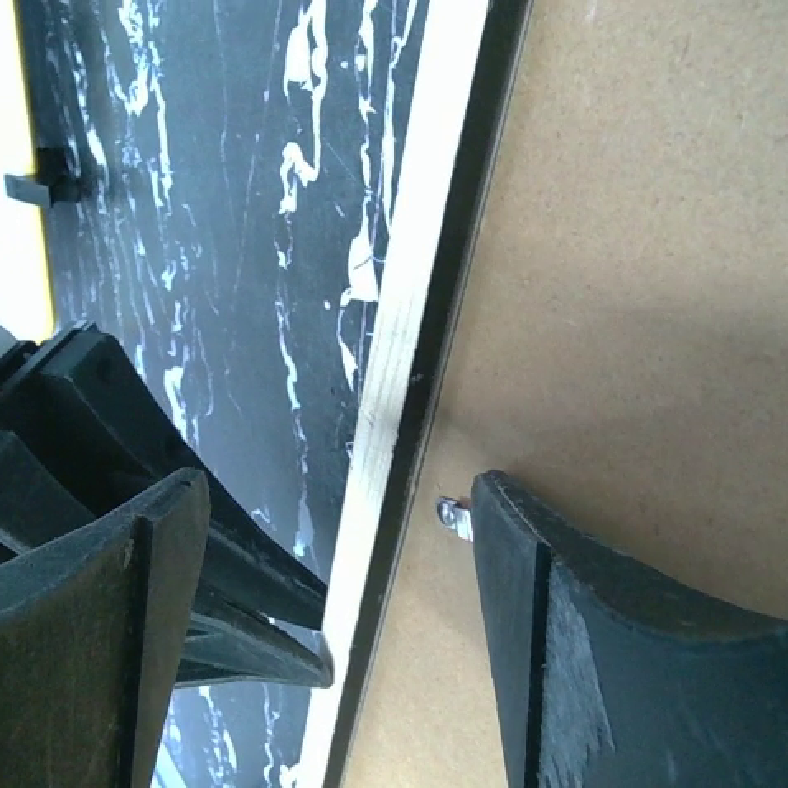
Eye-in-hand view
Lining my fingers up with the white strip at pixel column 447, row 61 takes a sideways move of 2.1 cm to the right.
In camera coordinates, the white strip at pixel column 447, row 61 has a depth of 12.5 cm.
